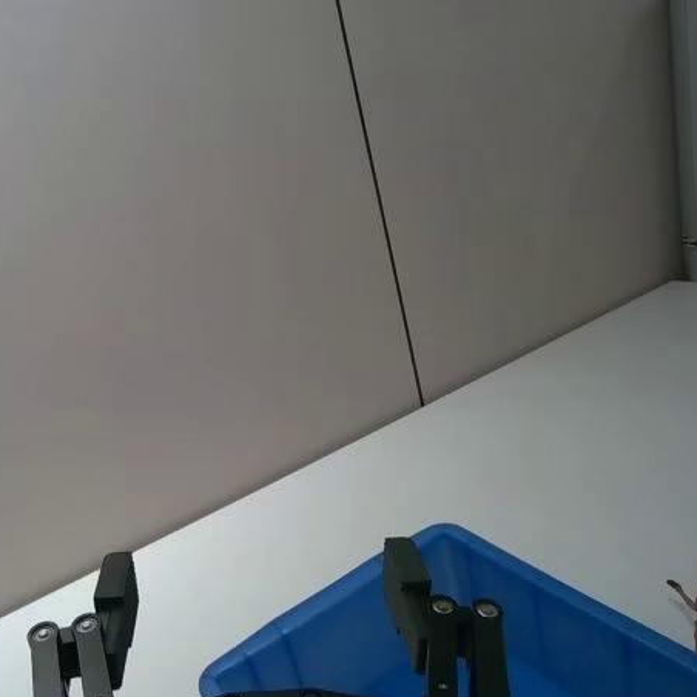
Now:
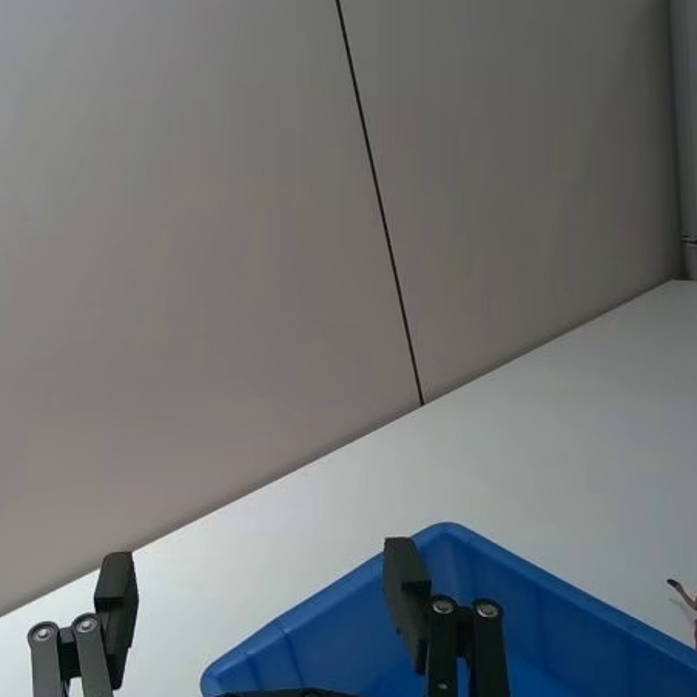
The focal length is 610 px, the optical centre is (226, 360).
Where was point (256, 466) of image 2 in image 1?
[256, 467]
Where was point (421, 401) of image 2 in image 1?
[421, 402]
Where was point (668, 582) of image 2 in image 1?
[667, 582]
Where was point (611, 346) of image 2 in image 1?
[611, 347]
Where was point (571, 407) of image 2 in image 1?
[571, 409]
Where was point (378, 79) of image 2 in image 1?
[378, 81]
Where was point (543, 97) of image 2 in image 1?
[543, 99]
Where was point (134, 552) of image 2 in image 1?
[134, 553]
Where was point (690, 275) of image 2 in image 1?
[690, 276]
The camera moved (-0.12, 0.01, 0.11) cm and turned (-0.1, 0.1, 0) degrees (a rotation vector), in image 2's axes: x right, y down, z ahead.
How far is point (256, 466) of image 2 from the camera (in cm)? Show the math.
Same point in image 1: (256, 467)
Lens distortion: small
Corrected for the turn = (256, 467) rotated by (0.1, -0.1, 0) degrees = (255, 466)
Shift in x = 255 - 256 = -1 px, too small to triangulate
Depth ≈ 61.1 cm
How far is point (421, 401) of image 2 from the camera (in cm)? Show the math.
Same point in image 1: (421, 402)
Lens distortion: small
Corrected for the turn = (421, 402) rotated by (0.1, -0.1, 0) degrees = (420, 401)
Shift in x = 420 - 421 = -1 px, too small to triangulate
Depth ≈ 67.7 cm
